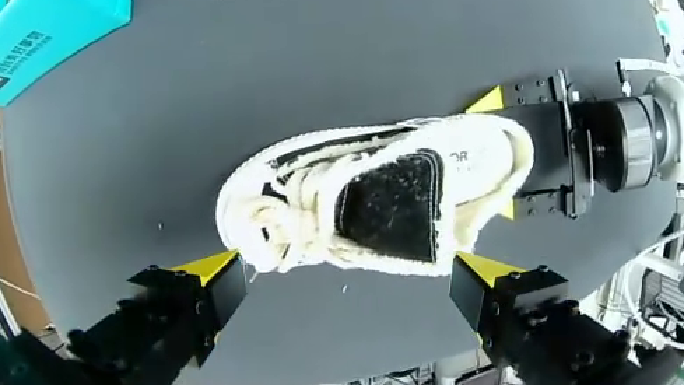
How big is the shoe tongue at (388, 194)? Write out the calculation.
Actual size ≈ 5.1 cm
Opposite edges: (383, 253), (392, 162)
Size in the image = sqrt((392 - 383)^2 + (253 - 162)^2) = 91 px
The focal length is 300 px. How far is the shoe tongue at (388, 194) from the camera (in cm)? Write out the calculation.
Distance = focal length * actual size / size in the image = 300 * 5.1 / 91 = 16.8 cm
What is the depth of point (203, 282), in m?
0.08
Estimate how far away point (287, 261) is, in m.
0.20
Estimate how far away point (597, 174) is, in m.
0.18
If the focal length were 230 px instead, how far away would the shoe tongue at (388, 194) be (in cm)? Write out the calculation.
Distance = focal length * actual size / size in the image = 230 * 5.1 / 91 = 12.9 cm
